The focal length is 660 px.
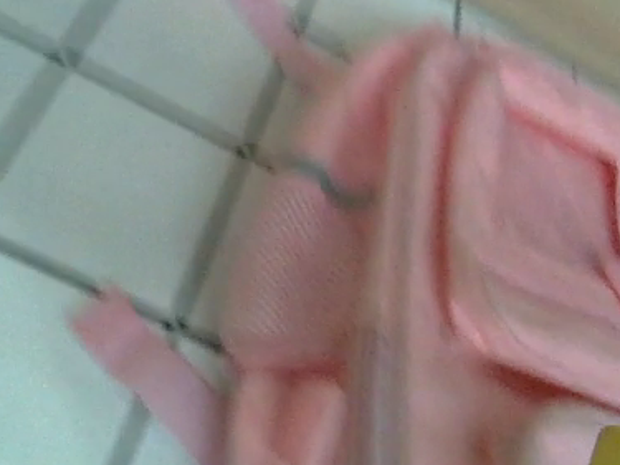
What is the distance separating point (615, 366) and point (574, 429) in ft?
0.153

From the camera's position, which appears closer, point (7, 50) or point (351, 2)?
point (7, 50)

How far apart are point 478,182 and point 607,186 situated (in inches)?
3.25

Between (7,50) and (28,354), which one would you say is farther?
(7,50)

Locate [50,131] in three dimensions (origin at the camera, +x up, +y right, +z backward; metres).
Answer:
(0.046, -0.118, -0.287)

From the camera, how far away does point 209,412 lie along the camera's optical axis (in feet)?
0.877

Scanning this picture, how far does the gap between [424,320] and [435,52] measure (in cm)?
14.0

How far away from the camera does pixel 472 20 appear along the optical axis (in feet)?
1.505

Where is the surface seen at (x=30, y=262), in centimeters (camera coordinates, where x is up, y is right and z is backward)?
(-1.2, -11.5, -25.9)

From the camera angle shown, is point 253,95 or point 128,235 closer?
point 128,235

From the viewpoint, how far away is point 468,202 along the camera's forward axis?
0.276 m

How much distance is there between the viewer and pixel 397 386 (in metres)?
0.229

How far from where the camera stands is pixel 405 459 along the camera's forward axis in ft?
0.715

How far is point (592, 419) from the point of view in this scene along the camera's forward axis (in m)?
0.225

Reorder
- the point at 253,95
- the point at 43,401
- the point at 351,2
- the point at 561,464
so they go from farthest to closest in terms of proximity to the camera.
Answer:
the point at 351,2 > the point at 253,95 > the point at 43,401 > the point at 561,464

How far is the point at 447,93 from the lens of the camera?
1.001 feet

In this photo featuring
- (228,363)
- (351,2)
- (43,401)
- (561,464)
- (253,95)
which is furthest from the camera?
(351,2)

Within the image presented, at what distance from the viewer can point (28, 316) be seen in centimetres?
25.0

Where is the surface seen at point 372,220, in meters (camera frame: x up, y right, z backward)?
(0.005, 0.025, -0.274)

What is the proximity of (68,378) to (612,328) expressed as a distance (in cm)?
22.0

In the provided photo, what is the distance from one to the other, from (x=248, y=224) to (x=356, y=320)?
89 millimetres

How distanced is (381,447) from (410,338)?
41mm

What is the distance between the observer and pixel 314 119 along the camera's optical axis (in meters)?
0.298
